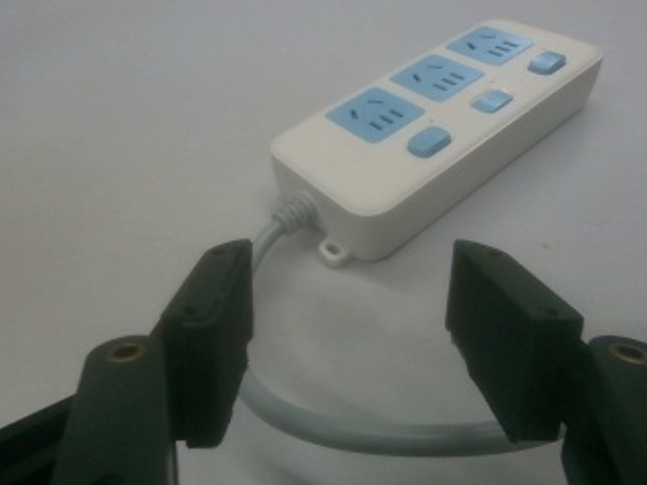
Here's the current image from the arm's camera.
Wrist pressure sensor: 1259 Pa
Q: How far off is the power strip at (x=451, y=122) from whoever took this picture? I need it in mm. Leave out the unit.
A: 194
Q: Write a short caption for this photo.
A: Robot gripper approaching a device on a pale surface
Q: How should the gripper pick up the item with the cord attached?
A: Grip it by the sides of its casing and avoid pulling on the cord.
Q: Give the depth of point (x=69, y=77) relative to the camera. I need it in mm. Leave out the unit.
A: 324
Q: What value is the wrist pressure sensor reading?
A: The wrist pressure sensor reads 1259 Pa.
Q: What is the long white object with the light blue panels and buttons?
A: A power strip
